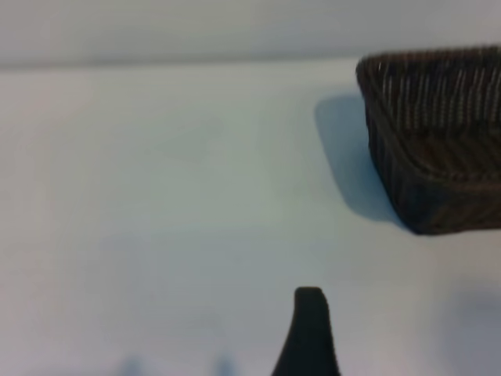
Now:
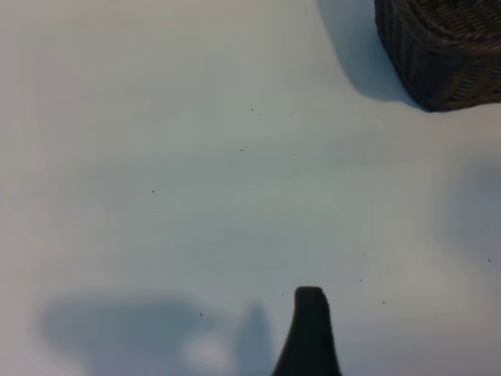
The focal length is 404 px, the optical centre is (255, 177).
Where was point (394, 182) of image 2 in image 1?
[384, 306]
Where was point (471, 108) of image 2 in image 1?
[457, 233]
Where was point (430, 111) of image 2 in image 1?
[418, 234]
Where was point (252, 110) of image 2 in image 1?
[251, 220]
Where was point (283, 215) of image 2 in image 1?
[276, 335]
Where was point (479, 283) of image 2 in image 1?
out of view
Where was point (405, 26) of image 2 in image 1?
[395, 160]
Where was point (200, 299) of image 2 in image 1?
out of view
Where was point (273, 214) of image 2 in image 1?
[266, 332]
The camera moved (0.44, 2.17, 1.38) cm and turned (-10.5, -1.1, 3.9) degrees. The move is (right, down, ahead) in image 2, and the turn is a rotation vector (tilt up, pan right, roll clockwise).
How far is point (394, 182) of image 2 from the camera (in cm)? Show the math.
Same point in image 1: (384, 306)
Lens distortion: small
With the camera's turn undone = (384, 306) rotated by (10.5, 1.1, -3.9) degrees = (393, 220)
Disparity in y = 220 - 182 = 38 px
Pixels from centre = 220 - 177 = 43 px
Depth = (focal length * move down - pixels from centre * move ahead) / disparity = (404 * 2.17 - 43 * 1.38) / 38 = (876.68 - 59.34) / 38 = 817.34 / 38 = 21.5 cm
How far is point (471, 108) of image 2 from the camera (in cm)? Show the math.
Same point in image 1: (457, 233)
Lens distortion: small
With the camera's turn undone = (457, 233) rotated by (10.5, 1.1, -3.9) degrees = (467, 145)
Disparity in y = 145 - 108 = 37 px
Pixels from centre = 145 - 177 = -32 px
Depth = (focal length * move down - pixels from centre * move ahead) / disparity = (404 * 2.17 - (-32) * 1.38) / 37 = (876.68 - (-44.16)) / 37 = 920.84 / 37 = 24.9 cm
